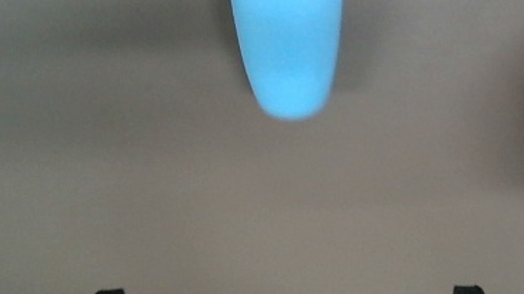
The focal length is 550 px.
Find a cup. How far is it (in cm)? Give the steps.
Location: (303, 57)
Edge pixels: (237, 32), (339, 32)
Size in pixels = 339 - 237 = 102 px
Physical size ≈ 6.8 cm
Depth = focal length · physical size / size in pixels = 550 · 6.8 / 102 = 36.7 cm
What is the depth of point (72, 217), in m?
0.506
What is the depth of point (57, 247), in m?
0.523
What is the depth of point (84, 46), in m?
0.425
